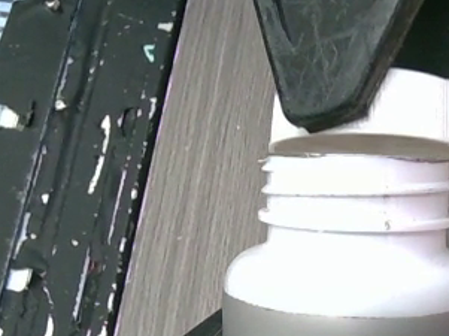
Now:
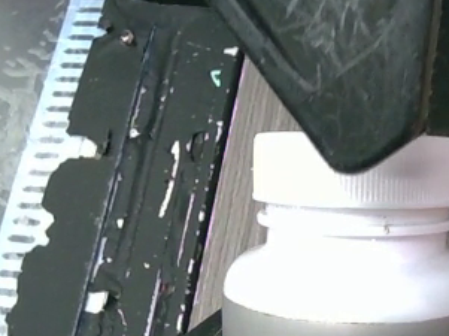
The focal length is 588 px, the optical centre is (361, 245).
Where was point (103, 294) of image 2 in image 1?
[27, 272]
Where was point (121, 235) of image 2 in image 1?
[46, 211]
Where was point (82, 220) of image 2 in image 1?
[3, 194]
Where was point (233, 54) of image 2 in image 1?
[167, 30]
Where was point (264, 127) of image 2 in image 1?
[200, 106]
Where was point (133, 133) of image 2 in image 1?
[59, 105]
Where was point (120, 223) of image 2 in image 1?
[45, 198]
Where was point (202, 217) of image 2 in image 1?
[134, 194]
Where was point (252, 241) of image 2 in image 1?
[187, 220]
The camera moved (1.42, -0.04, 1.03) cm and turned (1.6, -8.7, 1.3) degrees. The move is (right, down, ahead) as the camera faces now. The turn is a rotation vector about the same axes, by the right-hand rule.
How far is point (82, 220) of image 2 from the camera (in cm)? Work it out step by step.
In image 1: (3, 194)
Lens distortion: too large to triangulate
Depth by eye ~ 34.8 cm
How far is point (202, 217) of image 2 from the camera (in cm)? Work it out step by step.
In image 1: (134, 194)
Lens distortion: small
Without the rotation = (134, 194) rotated by (-1.6, 8.7, -1.3) degrees = (231, 216)
Shift in x = 231 - 202 = 29 px
Pixels from centre = 231 - 361 = -130 px
Depth = (focal length * move right - pixels from centre * move ahead) / shift = (588 * 1.42 - (-130) * 1.03) / 29 = (834.96 - (-133.9)) / 29 = 968.86 / 29 = 33.4 cm
